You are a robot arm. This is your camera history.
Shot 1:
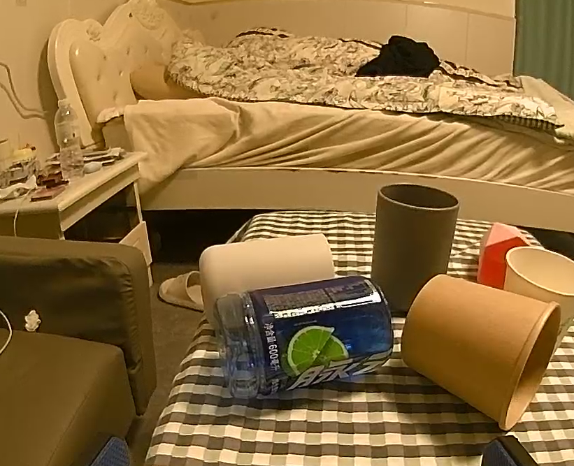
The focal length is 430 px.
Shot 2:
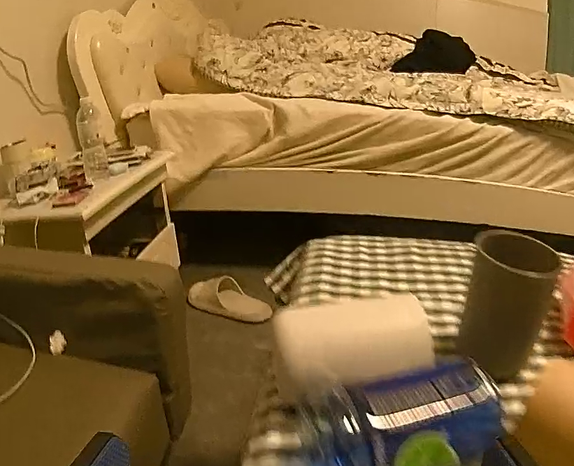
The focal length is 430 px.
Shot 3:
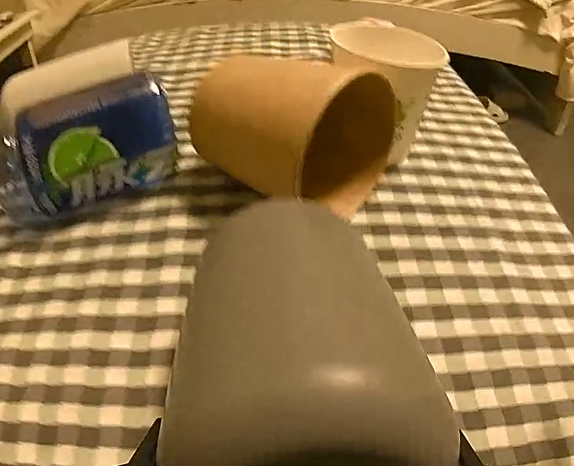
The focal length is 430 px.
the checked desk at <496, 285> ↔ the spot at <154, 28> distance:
124 centimetres.
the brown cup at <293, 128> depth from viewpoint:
18 centimetres.
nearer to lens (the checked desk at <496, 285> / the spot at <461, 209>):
The checked desk at <496, 285>.
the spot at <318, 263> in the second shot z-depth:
47 centimetres.
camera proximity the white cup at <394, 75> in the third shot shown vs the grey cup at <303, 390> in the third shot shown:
The grey cup.
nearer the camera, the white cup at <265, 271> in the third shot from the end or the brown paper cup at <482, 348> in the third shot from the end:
The brown paper cup.
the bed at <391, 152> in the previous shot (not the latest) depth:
122 centimetres.
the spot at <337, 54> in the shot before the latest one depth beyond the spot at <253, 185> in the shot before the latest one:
40 centimetres.
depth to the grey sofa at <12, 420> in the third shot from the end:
49 centimetres.
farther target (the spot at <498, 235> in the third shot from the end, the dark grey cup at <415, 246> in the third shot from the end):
The spot at <498, 235> in the third shot from the end.
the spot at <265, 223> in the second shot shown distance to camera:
169 centimetres.
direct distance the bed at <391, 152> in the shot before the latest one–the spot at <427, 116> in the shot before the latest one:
16 centimetres.
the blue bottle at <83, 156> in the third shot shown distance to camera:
22 centimetres.
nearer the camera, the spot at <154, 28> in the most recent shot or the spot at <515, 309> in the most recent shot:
The spot at <515, 309> in the most recent shot.
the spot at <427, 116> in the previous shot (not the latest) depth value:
119 centimetres.
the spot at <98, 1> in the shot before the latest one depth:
134 centimetres.
